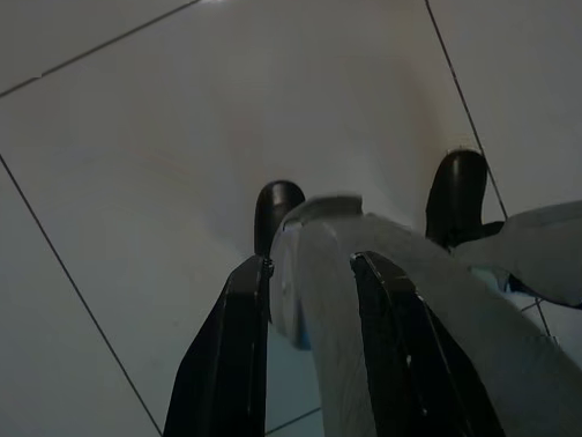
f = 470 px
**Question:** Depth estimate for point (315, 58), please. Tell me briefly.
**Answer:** I'd say 24.9 inches.

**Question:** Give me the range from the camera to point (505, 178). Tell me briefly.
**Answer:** Around 26.9 inches.

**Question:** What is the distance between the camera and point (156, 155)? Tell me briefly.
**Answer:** Close to 24.5 inches.

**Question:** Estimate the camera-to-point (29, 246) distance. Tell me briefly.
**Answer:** Roughly 24.5 inches.

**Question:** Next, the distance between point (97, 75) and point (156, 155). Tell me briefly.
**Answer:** Just about 5.0 inches.

